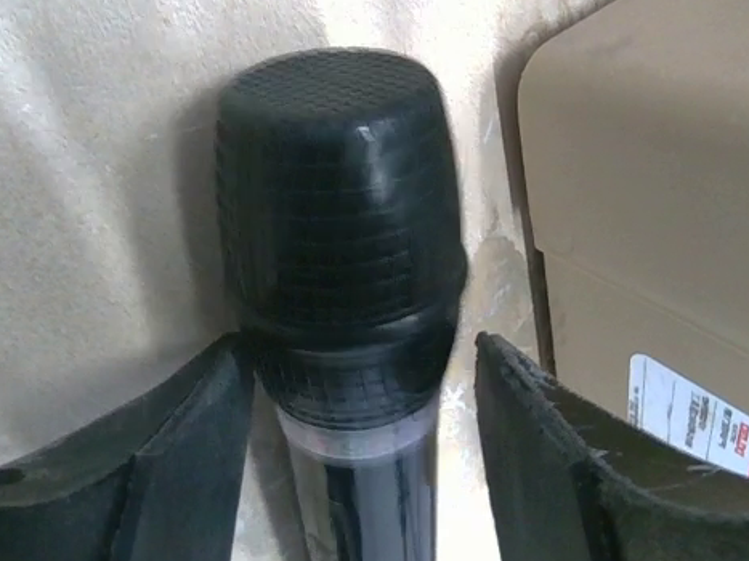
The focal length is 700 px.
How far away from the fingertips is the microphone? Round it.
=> 0.06 m
